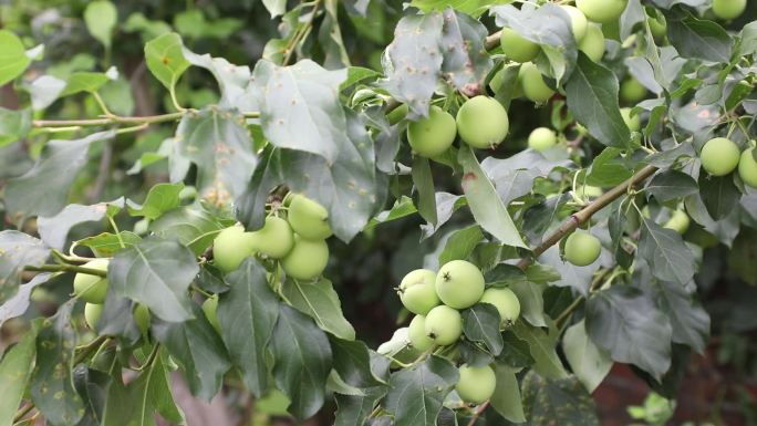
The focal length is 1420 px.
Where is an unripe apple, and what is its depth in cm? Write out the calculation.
Location: (483, 122)
Endpoints: (465, 102), (498, 144)
Span in the image = √((498 - 465)² + (144 - 102)²) = 53 px
True span ≈ 2.9 cm
Depth = focal length · true span / span in the image = 1420 · 2.9 / 53 = 77.7 cm
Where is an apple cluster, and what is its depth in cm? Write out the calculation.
Location: (448, 319)
Endpoints: (439, 269), (469, 403)
Span in the image = √((469 - 439)² + (403 - 269)²) = 137 px
True span ≈ 7.9 cm
Depth = focal length · true span / span in the image = 1420 · 7.9 / 137 = 81.9 cm
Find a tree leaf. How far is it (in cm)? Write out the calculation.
Location: (630, 329)
Endpoints: (594, 294), (670, 365)
Span in the image = √((670 - 594)² + (365 - 294)²) = 104 px
True span ≈ 7.1 cm
Depth = focal length · true span / span in the image = 1420 · 7.1 / 104 = 96.9 cm
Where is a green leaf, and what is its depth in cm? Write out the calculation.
Location: (248, 322)
Endpoints: (245, 260), (252, 393)
Span in the image = √((252 - 245)² + (393 - 260)²) = 133 px
True span ≈ 6.9 cm
Depth = focal length · true span / span in the image = 1420 · 6.9 / 133 = 73.7 cm
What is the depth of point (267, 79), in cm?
70.7
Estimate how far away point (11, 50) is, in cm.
71.4
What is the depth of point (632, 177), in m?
0.885
